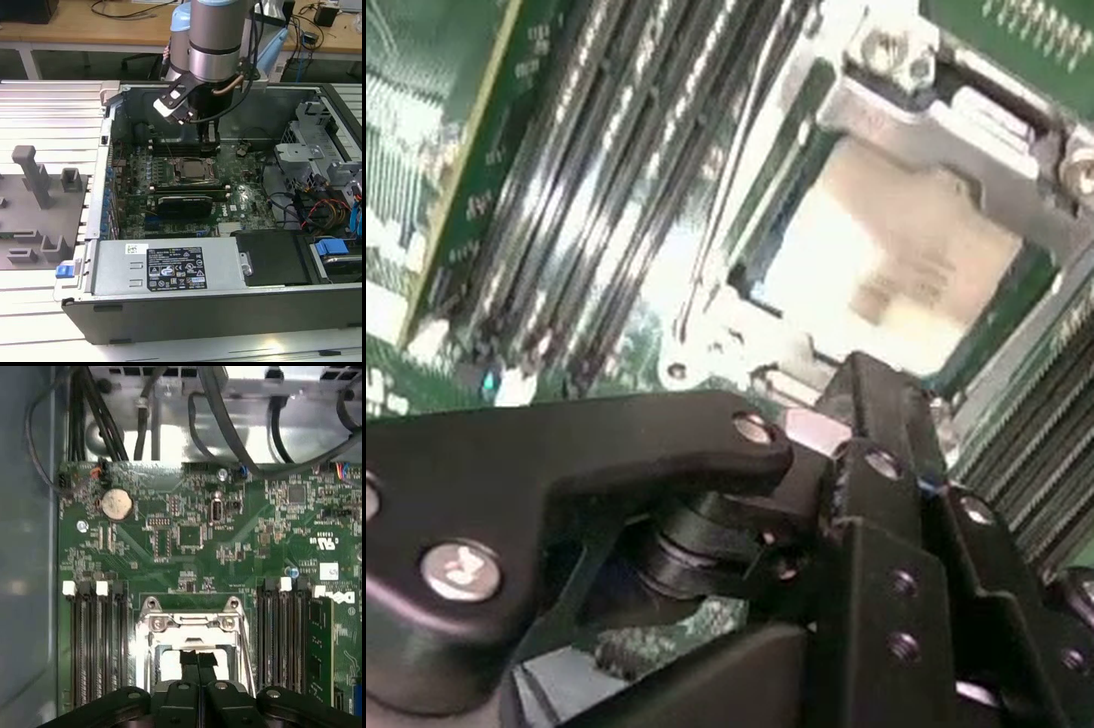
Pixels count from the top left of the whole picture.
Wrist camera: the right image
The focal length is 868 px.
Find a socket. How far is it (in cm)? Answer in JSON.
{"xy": [872, 71], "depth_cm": 16.5}
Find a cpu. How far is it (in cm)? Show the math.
Location: (887, 262)
Opposite edges: (835, 352), (947, 173)
Size in pixels = sqrt((947 - 835)^2 + (352 - 173)^2) = 211 px
Actual size: about 4.4 cm
Distance = focal length * actual size / size in pixels = 868 * 4.4 / 211 = 18.1 cm
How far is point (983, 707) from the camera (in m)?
0.093
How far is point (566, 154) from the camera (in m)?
0.175
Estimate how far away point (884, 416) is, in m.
0.142
